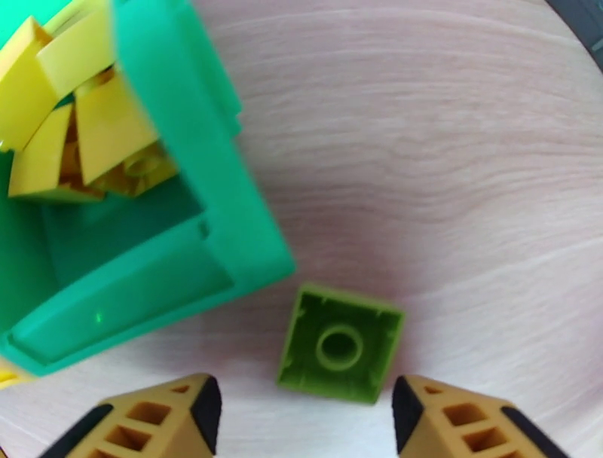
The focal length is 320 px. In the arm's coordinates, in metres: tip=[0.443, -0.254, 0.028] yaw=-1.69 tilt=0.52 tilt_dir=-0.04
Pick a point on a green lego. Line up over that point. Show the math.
Green lego: pixel (353, 330)
Spot straight below the gripper: (312, 390)
Offset right in the picture ≈ 0.012 m
Offset up in the picture ≈ 0.021 m
Picture right, in the arm's axes = (cos(yaw), sin(yaw)) = (cos(-1.69), sin(-1.69)) = (-0.119, -0.993)
Picture up, in the arm's axes = (-sin(yaw), cos(yaw)) = (0.993, -0.119)
Move = offset right × picture right + offset up × picture up = 0.012 × (-0.119, -0.993) + 0.021 × (0.993, -0.119) = (0.019, -0.014) m
Goal = tip + move = (0.443, -0.254) + (0.019, -0.014) = (0.462, -0.268) m
Distance to move = √(0.019² + (-0.014)²) = 0.024 m
Lined up to begin with (within 0.02 m)? 0.024 ≥ 0.02, so no
